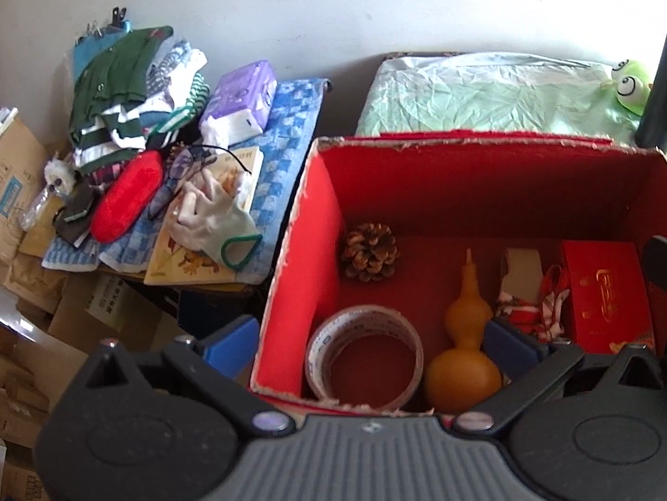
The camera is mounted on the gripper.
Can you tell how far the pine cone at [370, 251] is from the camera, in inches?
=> Around 12.3 inches
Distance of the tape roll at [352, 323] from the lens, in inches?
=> Around 10.6 inches
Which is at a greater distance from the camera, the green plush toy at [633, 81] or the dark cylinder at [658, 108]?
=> The green plush toy
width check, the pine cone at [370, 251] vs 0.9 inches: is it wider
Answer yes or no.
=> Yes
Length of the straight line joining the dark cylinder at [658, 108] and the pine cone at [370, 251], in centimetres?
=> Around 42.7 centimetres
